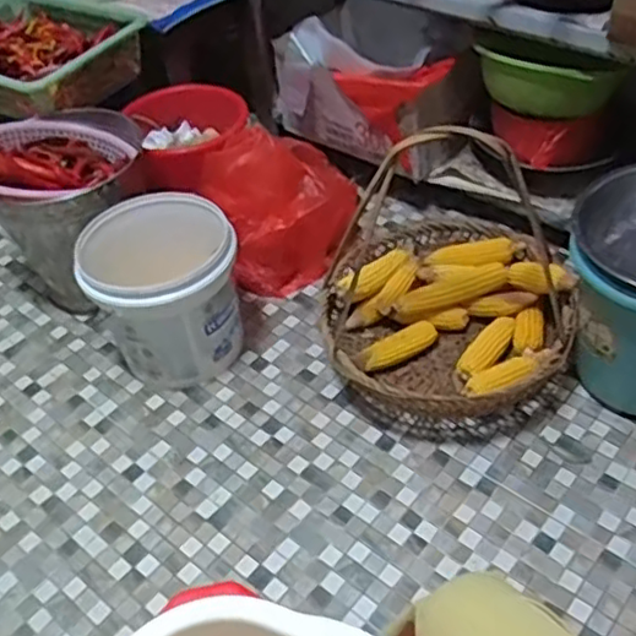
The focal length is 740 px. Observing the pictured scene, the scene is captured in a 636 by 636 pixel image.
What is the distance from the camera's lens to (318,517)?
1.15 meters

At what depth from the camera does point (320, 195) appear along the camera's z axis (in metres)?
1.44

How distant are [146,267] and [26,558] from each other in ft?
1.58

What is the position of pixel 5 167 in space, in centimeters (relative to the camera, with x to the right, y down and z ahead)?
(-51.6, -25.0, 126.2)

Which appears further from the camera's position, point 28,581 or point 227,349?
point 227,349

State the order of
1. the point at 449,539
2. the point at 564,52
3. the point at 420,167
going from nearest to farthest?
the point at 449,539 < the point at 564,52 < the point at 420,167

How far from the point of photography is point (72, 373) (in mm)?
1390

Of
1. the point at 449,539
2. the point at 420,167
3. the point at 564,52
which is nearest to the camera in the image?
the point at 449,539

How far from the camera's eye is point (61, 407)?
1.33 metres

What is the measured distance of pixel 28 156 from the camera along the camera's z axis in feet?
4.41

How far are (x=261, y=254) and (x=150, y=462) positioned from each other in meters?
0.45

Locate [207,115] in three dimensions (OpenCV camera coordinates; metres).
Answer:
(-0.240, -0.443, 1.642)

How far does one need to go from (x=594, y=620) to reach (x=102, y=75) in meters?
1.32

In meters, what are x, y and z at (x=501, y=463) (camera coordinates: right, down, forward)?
(0.297, 0.235, 1.186)

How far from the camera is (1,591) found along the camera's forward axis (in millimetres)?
1112

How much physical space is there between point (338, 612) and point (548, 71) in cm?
95.0

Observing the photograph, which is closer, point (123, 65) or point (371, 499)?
point (371, 499)

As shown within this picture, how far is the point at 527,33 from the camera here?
1.25 metres

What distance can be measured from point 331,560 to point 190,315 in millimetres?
453

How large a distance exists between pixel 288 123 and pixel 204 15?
0.28m

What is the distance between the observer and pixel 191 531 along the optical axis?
1154 mm

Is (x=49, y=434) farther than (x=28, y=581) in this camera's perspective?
Yes

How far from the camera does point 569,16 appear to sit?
1.21 m
